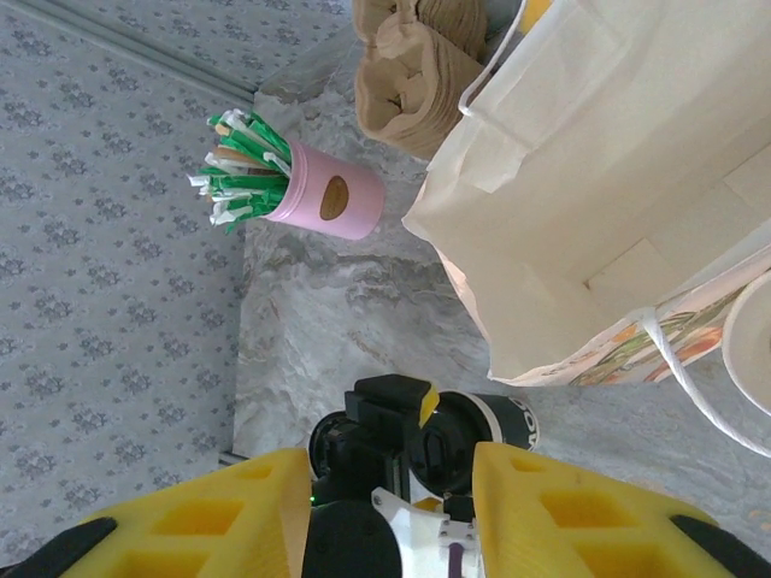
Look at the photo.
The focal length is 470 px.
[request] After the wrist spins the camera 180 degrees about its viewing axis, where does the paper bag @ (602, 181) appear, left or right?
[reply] left
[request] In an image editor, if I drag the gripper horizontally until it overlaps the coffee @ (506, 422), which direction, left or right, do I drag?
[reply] right
